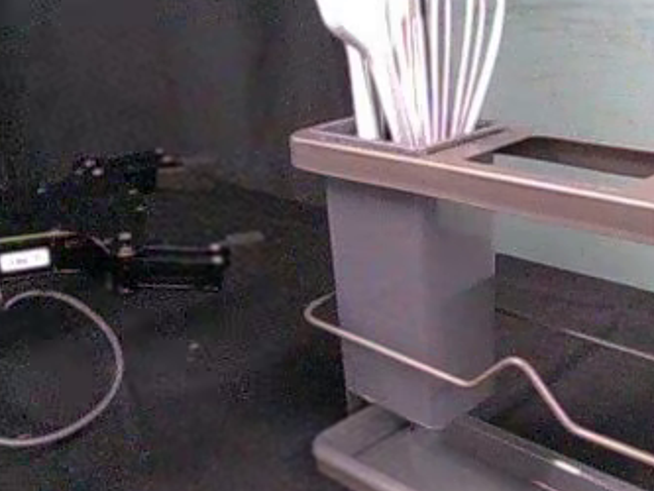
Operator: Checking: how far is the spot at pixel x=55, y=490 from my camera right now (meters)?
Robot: approx. 0.375m
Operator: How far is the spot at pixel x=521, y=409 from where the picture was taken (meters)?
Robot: approx. 0.395m
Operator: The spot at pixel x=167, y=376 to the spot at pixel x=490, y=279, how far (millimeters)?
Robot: approx. 229mm
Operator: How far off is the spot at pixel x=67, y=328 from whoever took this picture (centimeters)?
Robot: approx. 53.3cm
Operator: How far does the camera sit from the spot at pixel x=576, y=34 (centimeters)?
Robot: approx. 79.3cm
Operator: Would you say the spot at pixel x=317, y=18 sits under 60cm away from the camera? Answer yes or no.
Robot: no
